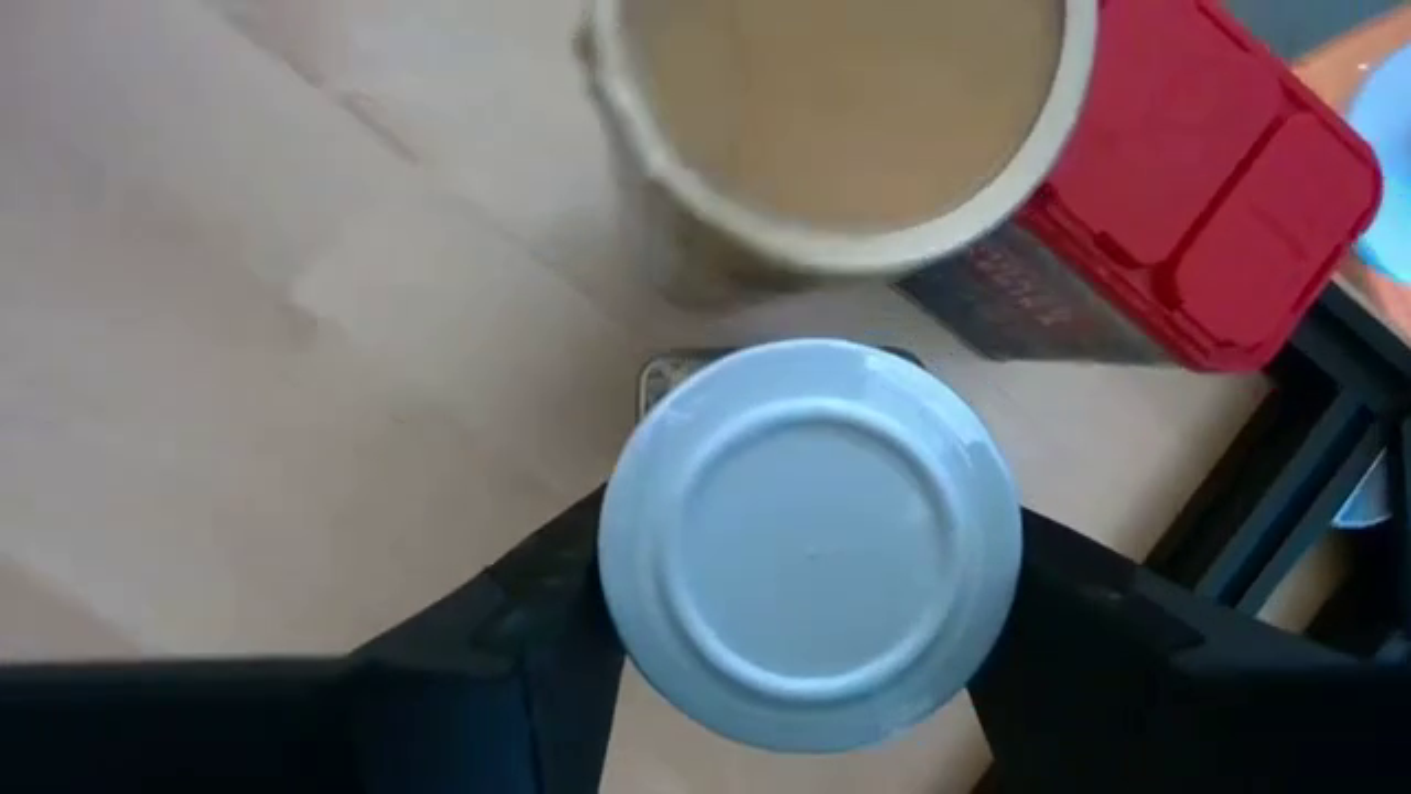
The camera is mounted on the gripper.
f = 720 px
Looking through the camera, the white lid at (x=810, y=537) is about eight centimetres away.
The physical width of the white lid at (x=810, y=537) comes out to five centimetres.
